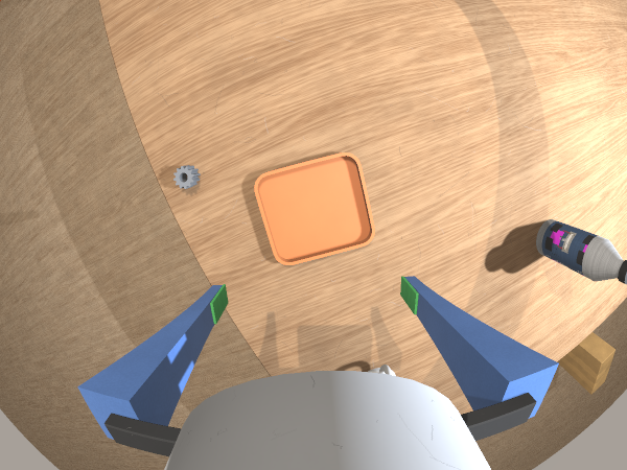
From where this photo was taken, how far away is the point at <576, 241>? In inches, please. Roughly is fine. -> 12 in
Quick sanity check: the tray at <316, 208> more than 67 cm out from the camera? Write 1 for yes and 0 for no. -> 0
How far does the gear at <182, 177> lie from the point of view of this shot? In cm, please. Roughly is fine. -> 32 cm
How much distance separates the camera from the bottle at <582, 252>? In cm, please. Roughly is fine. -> 28 cm
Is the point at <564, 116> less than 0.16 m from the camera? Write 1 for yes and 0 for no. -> 0
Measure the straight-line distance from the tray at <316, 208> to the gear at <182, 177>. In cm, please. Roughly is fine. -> 17 cm
